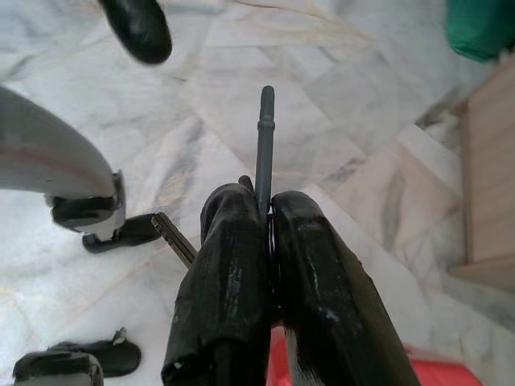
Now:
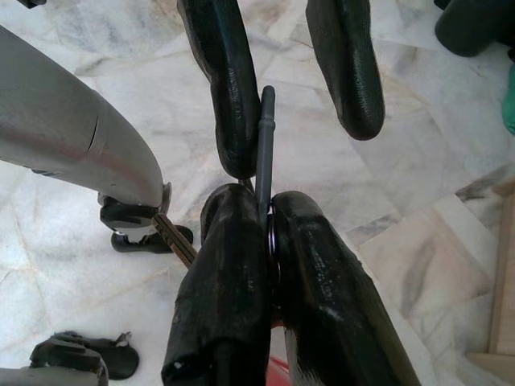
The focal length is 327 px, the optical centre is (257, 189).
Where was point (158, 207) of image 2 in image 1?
[112, 197]
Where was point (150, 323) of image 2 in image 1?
[143, 315]
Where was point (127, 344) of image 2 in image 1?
[124, 340]
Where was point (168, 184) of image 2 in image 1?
[119, 172]
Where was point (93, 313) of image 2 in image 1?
[83, 319]
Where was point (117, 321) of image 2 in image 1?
[109, 321]
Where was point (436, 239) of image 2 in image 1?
[404, 170]
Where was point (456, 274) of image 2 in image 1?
[428, 199]
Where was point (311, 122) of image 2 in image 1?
[262, 82]
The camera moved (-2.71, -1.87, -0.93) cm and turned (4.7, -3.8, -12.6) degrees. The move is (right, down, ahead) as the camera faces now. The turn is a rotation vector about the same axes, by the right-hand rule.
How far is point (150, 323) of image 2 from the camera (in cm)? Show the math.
Same point in image 1: (143, 315)
Lens distortion: small
Corrected for the turn = (143, 315) rotated by (-4.7, 3.8, 12.6) degrees = (136, 317)
Shift in x = 136 - 150 = -14 px
Pixels from centre = 136 - 257 = -121 px
Depth = (focal length · move right - pixels from centre · move ahead) / shift = (327 · (-2.71) - (-121) · (-0.93)) / (-14) = (-886.17 - 112.53) / (-14) = -998.7 / (-14) = 71.3 cm
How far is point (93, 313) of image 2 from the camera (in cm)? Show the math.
Same point in image 1: (83, 319)
Lens distortion: small
Corrected for the turn = (83, 319) rotated by (-4.7, 3.8, 12.6) degrees = (78, 306)
Shift in x = 78 - 93 = -15 px
Pixels from centre = 78 - 257 = -179 px
Depth = (focal length · move right - pixels from centre · move ahead) / shift = (327 · (-2.71) - (-179) · (-0.93)) / (-15) = (-886.17 - 166.47) / (-15) = -1052.64 / (-15) = 70.2 cm
